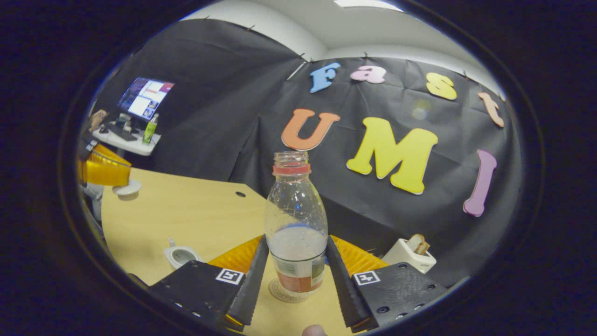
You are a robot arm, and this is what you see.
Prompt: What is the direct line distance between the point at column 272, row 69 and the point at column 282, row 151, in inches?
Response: About 37.0 in, straight-line.

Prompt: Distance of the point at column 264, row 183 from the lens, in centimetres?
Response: About 89.3 cm.

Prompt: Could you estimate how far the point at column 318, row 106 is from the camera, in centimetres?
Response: The camera is 88.7 cm from the point at column 318, row 106.

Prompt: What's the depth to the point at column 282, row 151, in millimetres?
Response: About 884 mm.

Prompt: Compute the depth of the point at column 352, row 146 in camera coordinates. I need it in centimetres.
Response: About 67.1 cm.

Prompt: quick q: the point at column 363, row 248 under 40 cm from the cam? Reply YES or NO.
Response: NO

